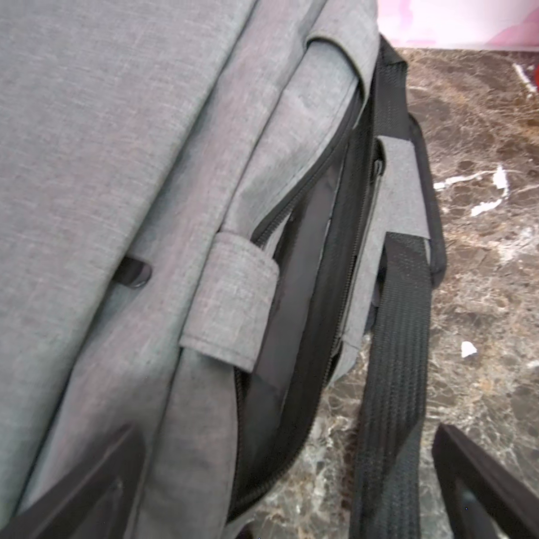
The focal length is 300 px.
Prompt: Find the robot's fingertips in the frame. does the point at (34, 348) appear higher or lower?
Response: higher

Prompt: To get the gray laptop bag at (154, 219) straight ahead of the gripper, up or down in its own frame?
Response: up

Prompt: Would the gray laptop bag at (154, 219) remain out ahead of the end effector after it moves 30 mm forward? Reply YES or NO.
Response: YES

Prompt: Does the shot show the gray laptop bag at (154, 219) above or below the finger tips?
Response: above

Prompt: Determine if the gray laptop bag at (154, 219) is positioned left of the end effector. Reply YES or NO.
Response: YES

